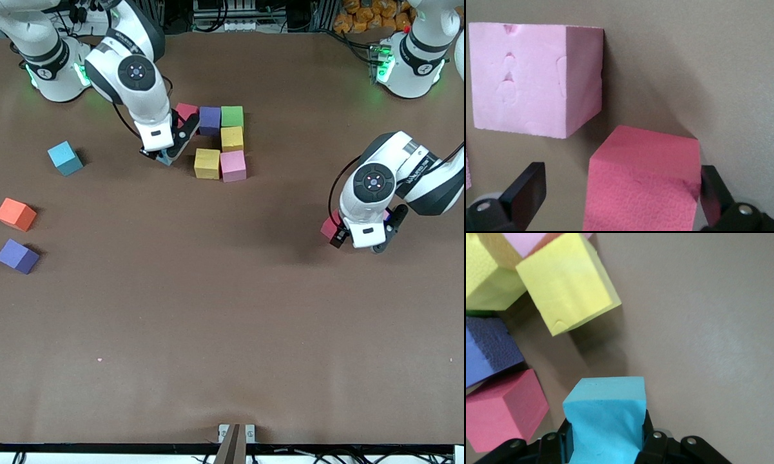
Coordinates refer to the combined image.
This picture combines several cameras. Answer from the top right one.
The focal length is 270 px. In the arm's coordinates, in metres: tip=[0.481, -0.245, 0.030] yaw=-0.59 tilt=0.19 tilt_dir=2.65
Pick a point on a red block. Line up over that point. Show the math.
Red block: pixel (645, 191)
Where the gripper would land: (623, 178)
Offset right in the image ≈ 0.018 m
Offset up in the image ≈ 0.006 m (measured in the arm's xy plane; from this camera angle, the point appears below the landing spot)
Image right, in the arm's axes = (cos(yaw), sin(yaw)) = (cos(-0.59), sin(-0.59)) = (0.831, -0.556)
Image up, in the arm's axes = (-sin(yaw), cos(yaw)) = (0.556, 0.831)
Move = offset right × image right + offset up × image up = 0.018 × (0.831, -0.556) + 0.006 × (0.556, 0.831) = (0.018, -0.005) m
New position = tip + move = (0.481, -0.245) + (0.018, -0.005) = (0.499, -0.250) m
Distance to move = √(0.018² + (-0.005)²) = 0.019 m
Lined up already (within 0.02 m)? 0.019 < 0.02, so yes
